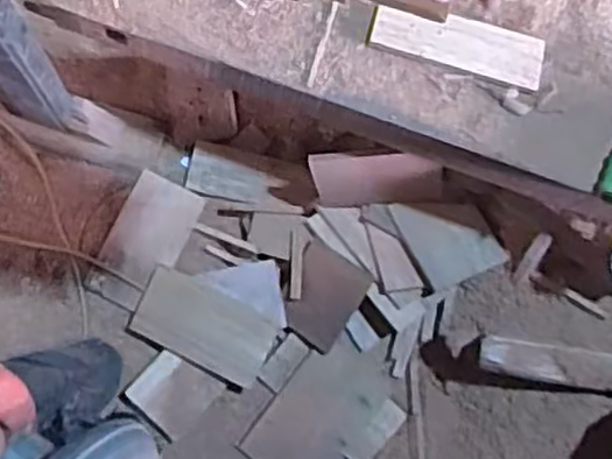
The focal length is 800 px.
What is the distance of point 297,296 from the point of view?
1.210 m

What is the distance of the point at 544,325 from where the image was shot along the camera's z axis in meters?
1.130

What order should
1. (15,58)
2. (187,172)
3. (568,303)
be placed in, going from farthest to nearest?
(187,172), (568,303), (15,58)

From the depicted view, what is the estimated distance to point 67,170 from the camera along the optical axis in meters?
1.246

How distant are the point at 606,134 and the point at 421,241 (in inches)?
12.22

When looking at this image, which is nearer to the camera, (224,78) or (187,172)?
(224,78)

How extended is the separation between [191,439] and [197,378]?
8.8cm

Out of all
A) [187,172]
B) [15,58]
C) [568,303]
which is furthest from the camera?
[187,172]

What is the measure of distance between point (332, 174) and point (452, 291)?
0.244 metres

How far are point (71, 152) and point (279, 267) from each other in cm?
37.9

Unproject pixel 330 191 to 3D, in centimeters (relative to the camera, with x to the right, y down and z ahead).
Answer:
(3.5, -5.8, 120.2)

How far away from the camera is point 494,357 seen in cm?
109.0

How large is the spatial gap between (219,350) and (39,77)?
0.474 metres

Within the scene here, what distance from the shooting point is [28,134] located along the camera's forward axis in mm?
1251

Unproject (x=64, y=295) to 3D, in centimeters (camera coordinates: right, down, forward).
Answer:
(-37.5, 10.2, 122.8)

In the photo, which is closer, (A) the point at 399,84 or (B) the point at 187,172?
(A) the point at 399,84

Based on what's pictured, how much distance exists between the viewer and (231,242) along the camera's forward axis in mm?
1238

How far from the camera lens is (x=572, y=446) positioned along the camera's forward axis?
1119 millimetres

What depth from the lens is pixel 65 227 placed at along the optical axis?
4.032 feet

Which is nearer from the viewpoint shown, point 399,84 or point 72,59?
point 399,84

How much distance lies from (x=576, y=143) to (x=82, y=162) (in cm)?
73.1

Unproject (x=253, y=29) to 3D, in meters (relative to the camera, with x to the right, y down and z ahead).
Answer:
(-0.066, -0.251, 0.984)

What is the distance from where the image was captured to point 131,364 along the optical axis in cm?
120.9
